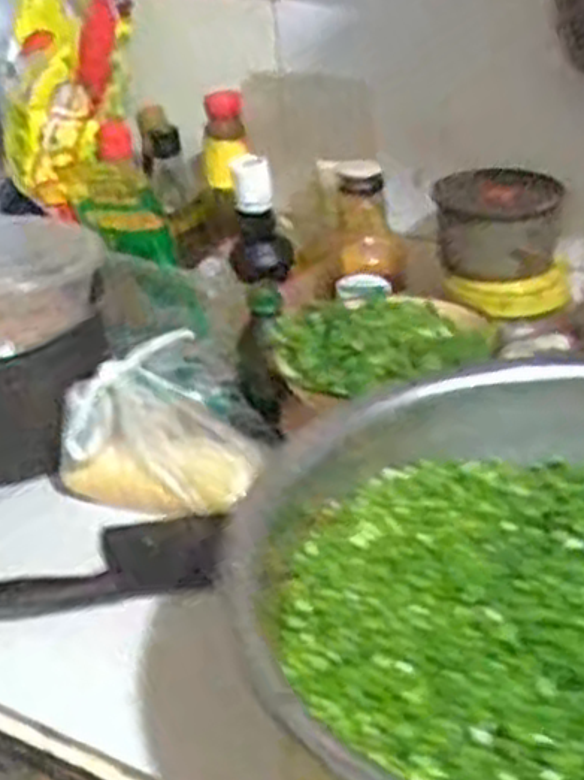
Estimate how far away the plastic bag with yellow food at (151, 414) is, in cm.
91.7
